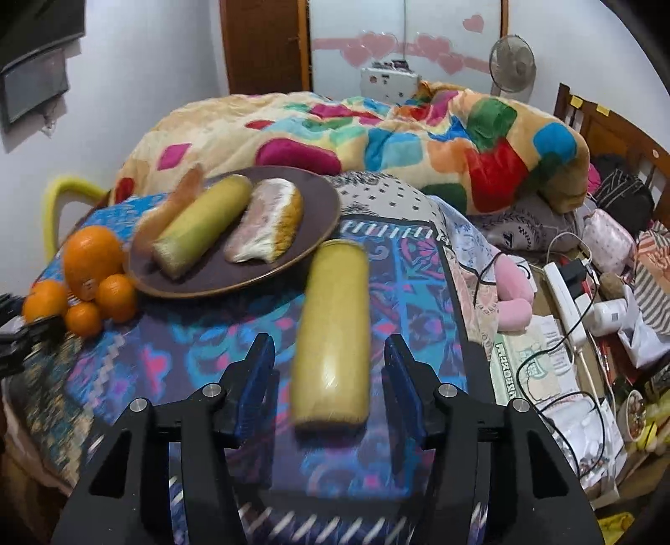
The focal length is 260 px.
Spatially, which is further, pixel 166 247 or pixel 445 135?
pixel 445 135

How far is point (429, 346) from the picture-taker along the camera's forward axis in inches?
5.31

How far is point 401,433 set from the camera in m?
0.105

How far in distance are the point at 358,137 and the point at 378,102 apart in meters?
0.590

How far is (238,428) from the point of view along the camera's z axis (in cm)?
6.2

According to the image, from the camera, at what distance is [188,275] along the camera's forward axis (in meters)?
0.169

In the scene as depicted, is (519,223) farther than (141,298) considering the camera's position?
Yes

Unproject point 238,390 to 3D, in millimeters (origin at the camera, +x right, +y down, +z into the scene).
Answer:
(-29, 37, 76)

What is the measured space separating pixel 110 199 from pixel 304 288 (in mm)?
779

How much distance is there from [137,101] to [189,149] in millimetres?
1364

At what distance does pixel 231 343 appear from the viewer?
14.2cm

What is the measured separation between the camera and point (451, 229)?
1.253ft

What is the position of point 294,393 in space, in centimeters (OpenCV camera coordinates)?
(-1.4, 4.8, 10.0)

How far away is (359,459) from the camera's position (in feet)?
0.318

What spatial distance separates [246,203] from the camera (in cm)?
21.7

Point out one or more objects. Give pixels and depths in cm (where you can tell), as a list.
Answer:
- brown plate (327, 210): 20.0 cm
- pomelo wedge (268, 227): 17.8 cm
- orange group (96, 285)
- colourful blanket (419, 143): 45.5 cm
- peel (176, 210): 17.9 cm
- power strip (565, 294)

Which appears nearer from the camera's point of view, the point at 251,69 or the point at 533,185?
the point at 533,185

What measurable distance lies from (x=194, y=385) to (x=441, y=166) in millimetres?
489
